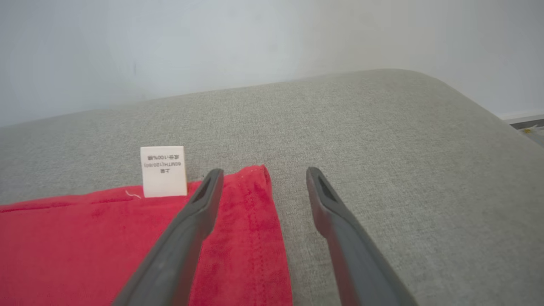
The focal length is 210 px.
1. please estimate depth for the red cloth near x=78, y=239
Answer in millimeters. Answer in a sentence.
The distance from the camera to the red cloth near x=78, y=239 is 122 mm.
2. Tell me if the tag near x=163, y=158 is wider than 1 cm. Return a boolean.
true
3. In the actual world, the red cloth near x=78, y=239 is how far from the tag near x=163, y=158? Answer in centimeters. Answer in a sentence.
Between the red cloth near x=78, y=239 and the tag near x=163, y=158, the distance is 7.0 cm.
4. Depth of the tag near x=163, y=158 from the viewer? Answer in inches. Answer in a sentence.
The camera sees the tag near x=163, y=158 at a depth of 5.2 in.
